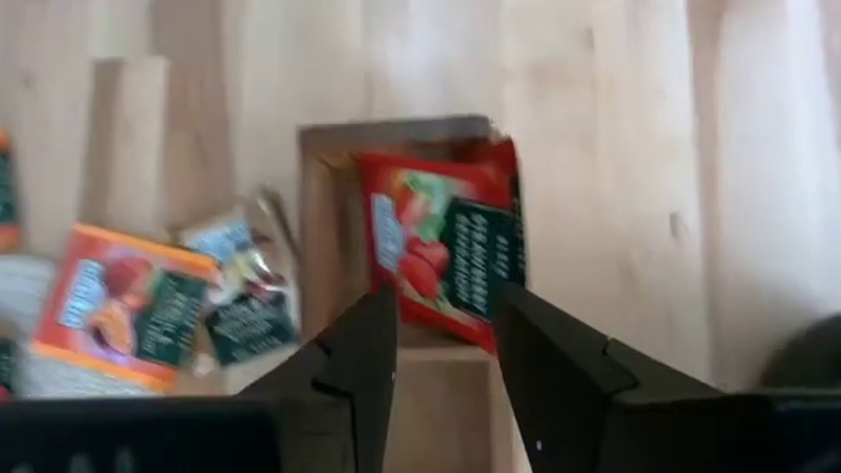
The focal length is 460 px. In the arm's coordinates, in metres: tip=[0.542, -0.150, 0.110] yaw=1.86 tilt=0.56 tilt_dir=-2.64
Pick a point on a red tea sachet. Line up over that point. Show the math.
Red tea sachet: at (443, 249)
Going straight down, the gripper lands at: (458, 300)
Offset right in the picture ≈ -0.005 m
Offset up in the picture ≈ 0.016 m
Picture right, in the arm's axes = (cos(yaw), sin(yaw)) = (cos(1.86), sin(1.86)) = (-0.285, 0.958)
Picture up, in the arm's axes = (-sin(yaw), cos(yaw)) = (-0.958, -0.285)
Move = offset right × picture right + offset up × picture up = -0.005 × (-0.285, 0.958) + 0.016 × (-0.958, -0.285) = (-0.014, -0.009) m
New position = tip + move = (0.542, -0.150) + (-0.014, -0.009) = (0.528, -0.159) m
Length of the move = √((-0.014)² + (-0.009)²) = 0.017 m
Already lined up (within 0.02 m)? 0.017 < 0.02, so yes
